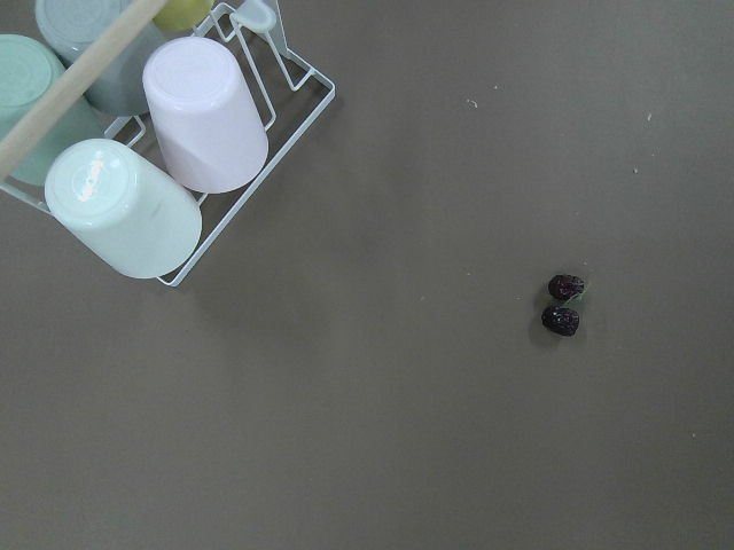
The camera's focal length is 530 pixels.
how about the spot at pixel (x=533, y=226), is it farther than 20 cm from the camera Yes.
